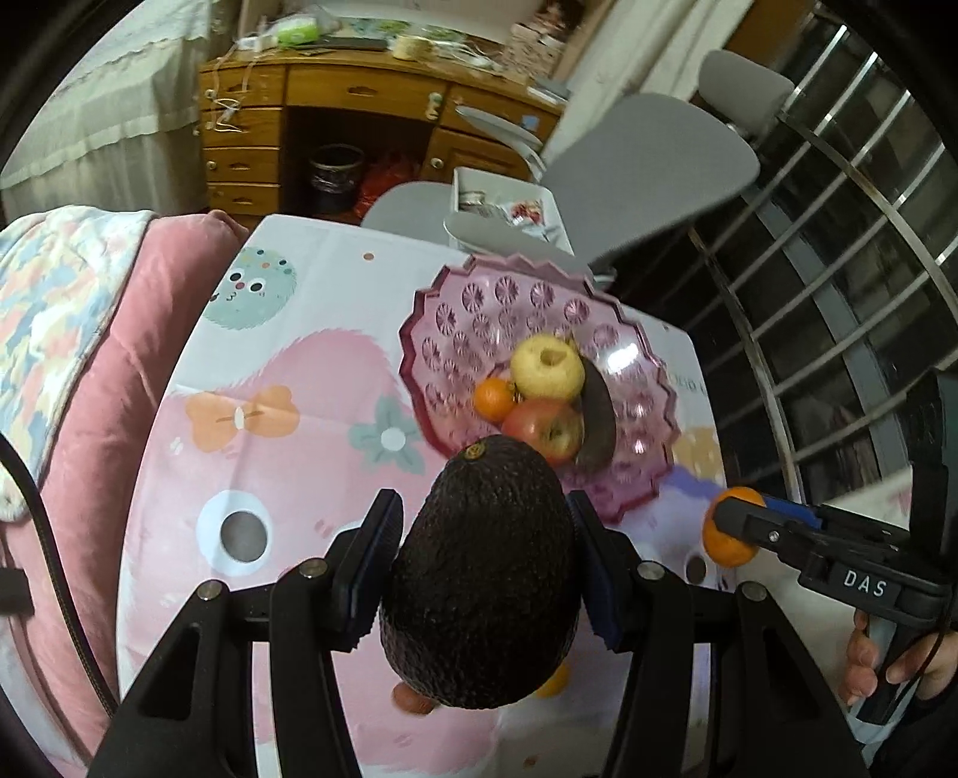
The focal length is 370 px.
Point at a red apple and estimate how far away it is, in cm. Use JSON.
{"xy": [543, 422], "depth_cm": 28.3}
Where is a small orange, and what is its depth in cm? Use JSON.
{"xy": [494, 398], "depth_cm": 31.7}
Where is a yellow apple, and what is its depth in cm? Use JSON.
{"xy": [546, 365], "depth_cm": 32.6}
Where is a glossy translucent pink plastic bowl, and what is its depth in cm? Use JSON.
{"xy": [467, 322], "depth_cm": 35.0}
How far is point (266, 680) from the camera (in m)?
0.186
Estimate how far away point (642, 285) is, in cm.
85.7
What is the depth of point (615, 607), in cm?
6.5
